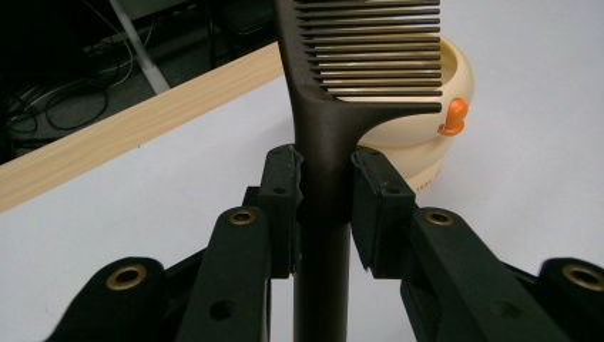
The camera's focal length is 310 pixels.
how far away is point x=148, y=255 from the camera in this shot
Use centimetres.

Around 22.6 centimetres.

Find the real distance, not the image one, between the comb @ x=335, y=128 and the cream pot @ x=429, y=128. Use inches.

About 3.7 inches, straight-line.

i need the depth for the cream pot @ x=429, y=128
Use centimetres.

That's 17.1 centimetres.

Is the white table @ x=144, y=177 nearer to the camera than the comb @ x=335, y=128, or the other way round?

I'd say the comb.

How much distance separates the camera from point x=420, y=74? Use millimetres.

Point x=420, y=74 sits about 102 millimetres away.

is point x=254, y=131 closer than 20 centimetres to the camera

Nope.

